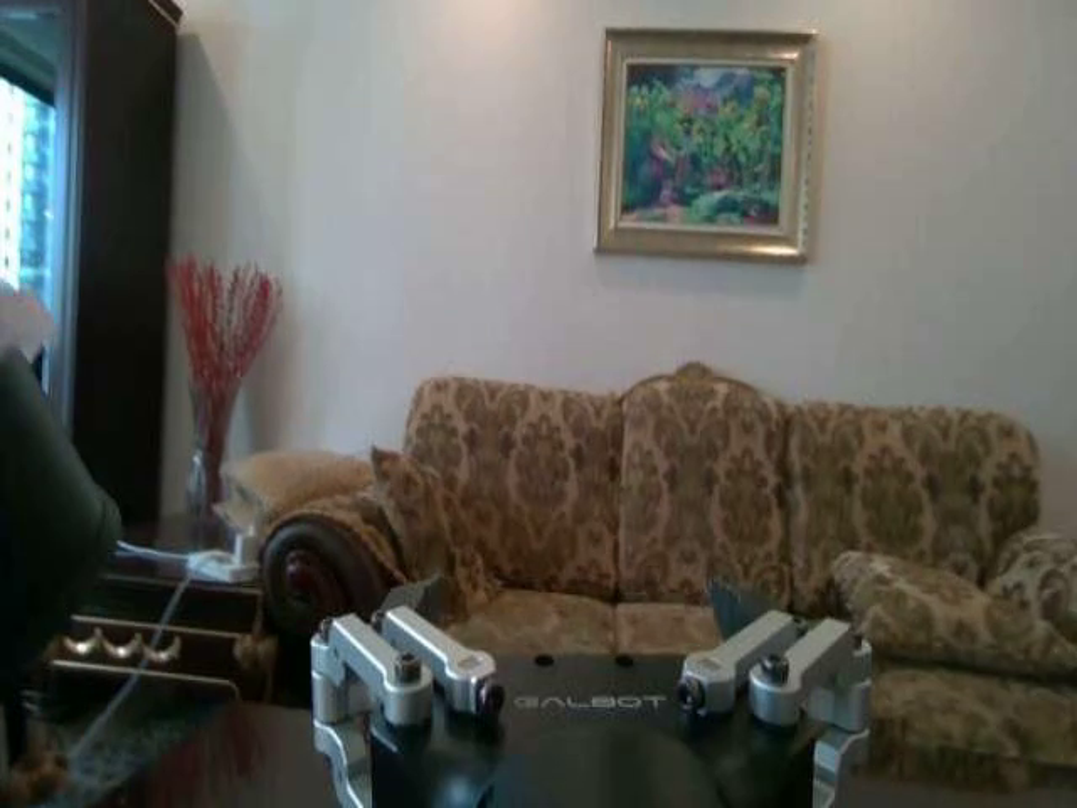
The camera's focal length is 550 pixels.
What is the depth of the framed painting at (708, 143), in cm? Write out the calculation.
True size ≈ 76.8 cm
Edges: (603, 139), (810, 147)
Apparent size = √((810 - 603)² + (147 - 139)²) = 207 px
Depth = focal length × true size / apparent size = 550 × 76.8 / 207 = 204.1 cm
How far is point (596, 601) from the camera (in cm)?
165.0
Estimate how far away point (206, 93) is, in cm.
229.5
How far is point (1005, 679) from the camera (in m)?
1.203
